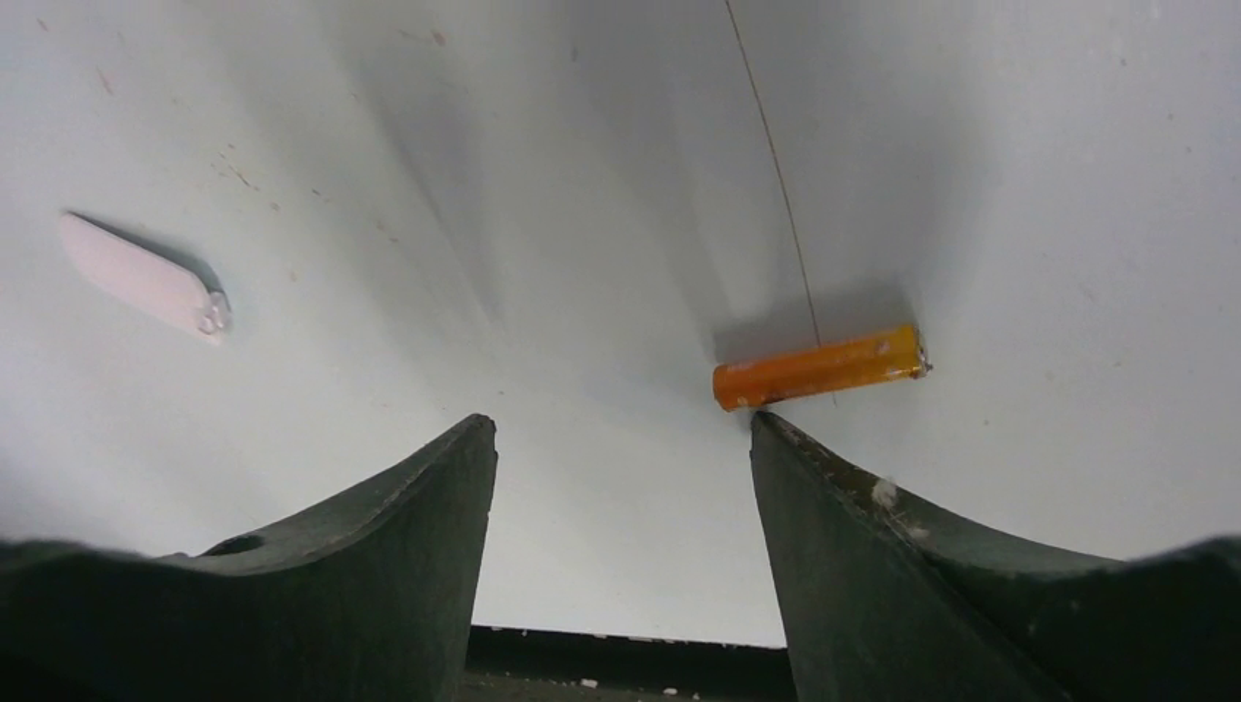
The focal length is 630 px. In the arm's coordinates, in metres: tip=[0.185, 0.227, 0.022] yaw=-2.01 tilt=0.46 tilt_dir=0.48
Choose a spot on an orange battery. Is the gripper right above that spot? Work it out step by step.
Orange battery: at (872, 359)
Where the gripper would land: (639, 398)
Offset right in the picture: about 0.051 m
Offset up in the picture: about 0.028 m
Picture right, in the arm's axes = (cos(yaw), sin(yaw)) = (cos(-2.01), sin(-2.01)) = (-0.425, -0.905)
Picture up, in the arm's axes = (-sin(yaw), cos(yaw)) = (0.905, -0.425)
Move = offset right * picture right + offset up * picture up = 0.051 * (-0.425, -0.905) + 0.028 * (0.905, -0.425) = (0.004, -0.058) m
Goal = tip + move = (0.185, 0.227) + (0.004, -0.058) = (0.189, 0.169) m
Distance to move = sqrt(0.004^2 + (-0.058)^2) = 0.058 m
Lined up (within 0.02 m)? 0.058 >= 0.02, so no
